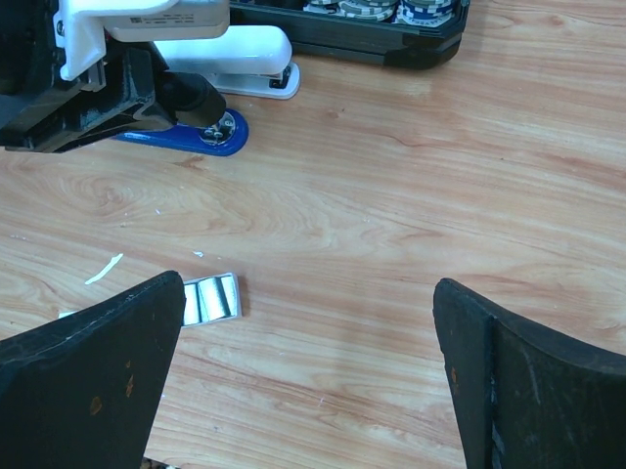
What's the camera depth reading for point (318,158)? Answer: 305 millimetres
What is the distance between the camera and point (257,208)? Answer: 302 millimetres
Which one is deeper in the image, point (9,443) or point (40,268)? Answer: point (40,268)
